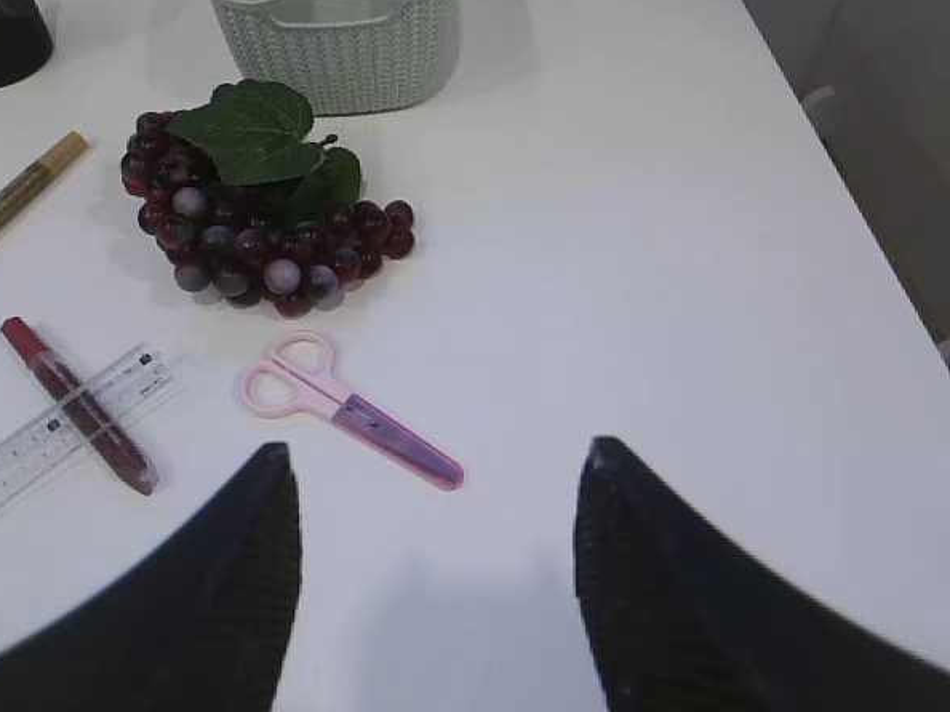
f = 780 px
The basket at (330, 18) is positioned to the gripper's left.
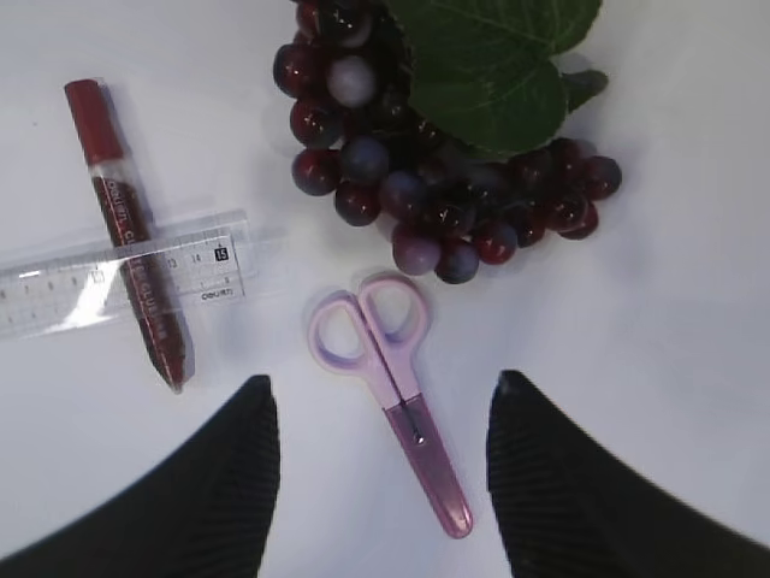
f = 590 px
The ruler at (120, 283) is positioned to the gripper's left.
